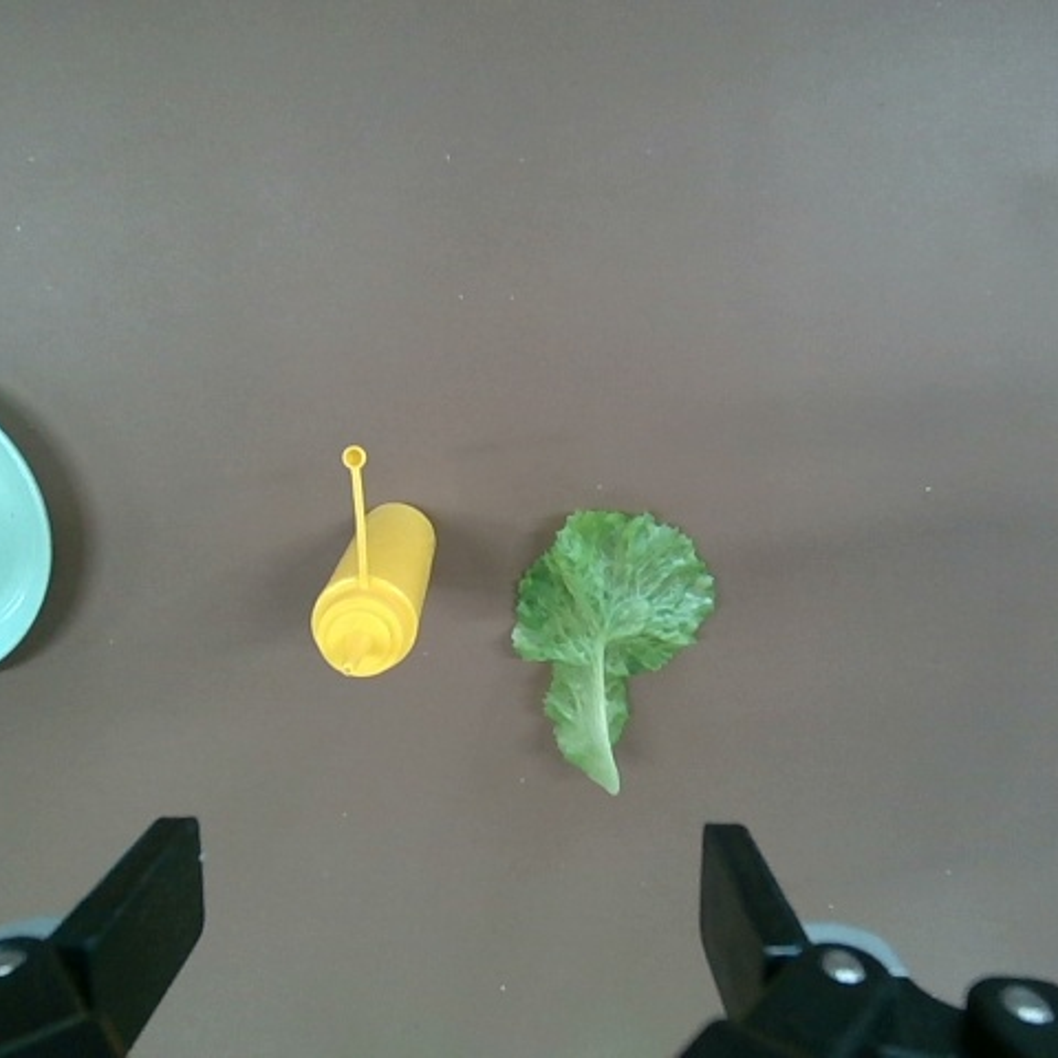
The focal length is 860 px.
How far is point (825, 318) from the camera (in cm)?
48.7
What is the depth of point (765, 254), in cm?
47.6
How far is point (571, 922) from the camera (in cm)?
59.6
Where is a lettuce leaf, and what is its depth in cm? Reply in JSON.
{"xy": [609, 607], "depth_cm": 51.2}
